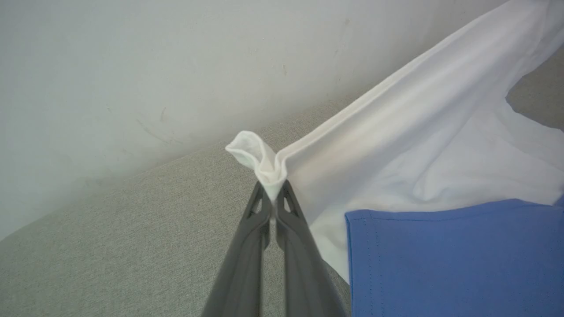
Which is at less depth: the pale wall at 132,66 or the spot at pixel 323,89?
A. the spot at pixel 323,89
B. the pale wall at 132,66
B
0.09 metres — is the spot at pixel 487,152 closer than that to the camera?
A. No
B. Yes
A
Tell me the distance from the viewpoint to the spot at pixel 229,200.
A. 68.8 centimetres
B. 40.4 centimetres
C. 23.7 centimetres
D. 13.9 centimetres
C
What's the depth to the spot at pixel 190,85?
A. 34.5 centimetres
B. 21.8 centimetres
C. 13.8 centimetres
A
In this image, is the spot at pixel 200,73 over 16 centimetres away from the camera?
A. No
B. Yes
B
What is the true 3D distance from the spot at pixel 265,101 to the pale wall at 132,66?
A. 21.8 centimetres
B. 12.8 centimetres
A
